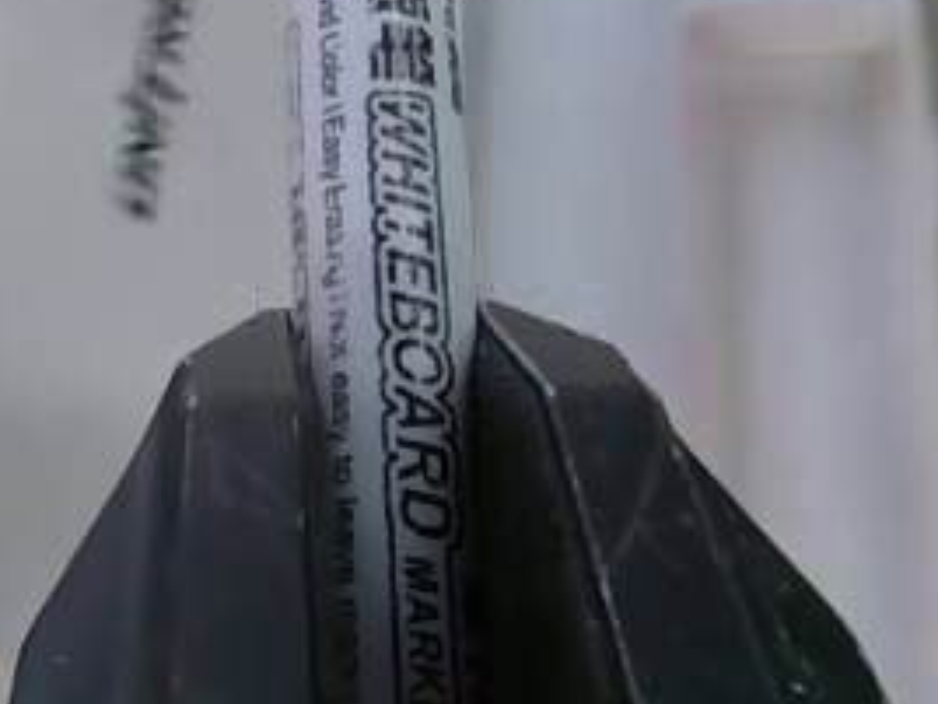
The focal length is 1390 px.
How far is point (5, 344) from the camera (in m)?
0.189
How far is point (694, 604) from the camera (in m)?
0.065
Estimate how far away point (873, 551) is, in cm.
20.6
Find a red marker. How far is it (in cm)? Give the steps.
Pixel: (376, 57)
Opposite edges: (298, 311), (473, 305)
Span in pixels = sqrt((473 - 298)**2 + (311 - 305)**2) = 175 px
Real span ~ 1.1 cm
Distance = focal length * real span / span in pixels = 1390 * 1.1 / 175 = 8.7 cm
